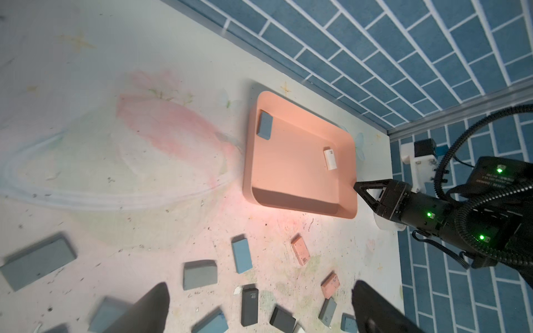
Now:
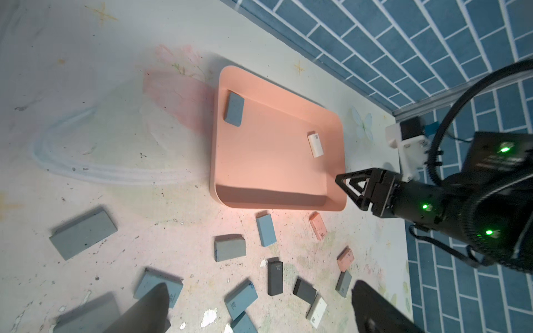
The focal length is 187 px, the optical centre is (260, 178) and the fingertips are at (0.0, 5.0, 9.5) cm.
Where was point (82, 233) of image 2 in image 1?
[35, 262]
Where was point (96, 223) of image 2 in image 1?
[52, 251]
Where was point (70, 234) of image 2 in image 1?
[23, 263]
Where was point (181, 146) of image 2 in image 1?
[153, 170]
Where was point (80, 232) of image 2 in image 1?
[34, 261]
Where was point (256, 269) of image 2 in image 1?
[229, 297]
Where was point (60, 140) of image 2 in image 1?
[23, 166]
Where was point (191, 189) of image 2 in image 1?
[162, 214]
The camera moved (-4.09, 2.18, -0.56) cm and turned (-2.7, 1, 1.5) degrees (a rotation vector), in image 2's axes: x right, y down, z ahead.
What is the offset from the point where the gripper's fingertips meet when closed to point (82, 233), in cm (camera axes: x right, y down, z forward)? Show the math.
In image 1: (35, 262)
Lens distortion: small
Without the rotation = (35, 262) rotated by (2.7, -1, -1.5) degrees = (34, 259)
Disparity in x = 34 - 82 = -48 px
Pixels from centre = 34 - 260 = -226 px
Depth = (focal length * move right - pixels from centre * move ahead) / disparity = (187 * (-4.09) - (-226) * (-0.56)) / (-48) = (-764.83 - 126.56) / (-48) = -891.39 / (-48) = 18.6 cm
Right of the camera ≈ -17.8 cm
Down from the camera ≈ 5.1 cm
Offset = (right, down, depth) - fingertips = (-17.8, 5.1, 18.6) - (0.0, 5.0, 9.5) = (-17.8, 0.1, 9.1) cm
If I closed now, would that point be between the fingertips? no
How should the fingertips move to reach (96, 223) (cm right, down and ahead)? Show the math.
In image 1: (52, 251)
Lens distortion: small
Without the rotation = (52, 251) rotated by (2.7, -1, -1.5) degrees = (50, 248)
Disparity in x = 50 - 96 = -46 px
Pixels from centre = 50 - 260 = -210 px
Depth = (focal length * move right - pixels from centre * move ahead) / disparity = (187 * (-4.09) - (-210) * (-0.56)) / (-46) = (-764.83 - 117.6) / (-46) = -882.43 / (-46) = 19.2 cm
Right of the camera ≈ -16.9 cm
Down from the camera ≈ 4.3 cm
Offset = (right, down, depth) - fingertips = (-16.9, 4.3, 19.2) - (0.0, 5.0, 9.5) = (-16.9, -0.7, 9.7) cm
If I closed now, would that point be between the fingertips? no
